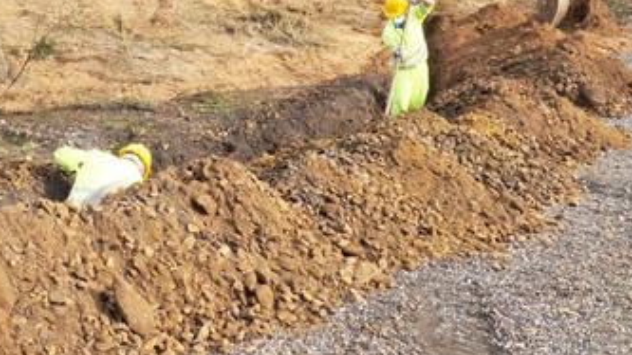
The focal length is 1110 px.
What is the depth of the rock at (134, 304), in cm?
446.1
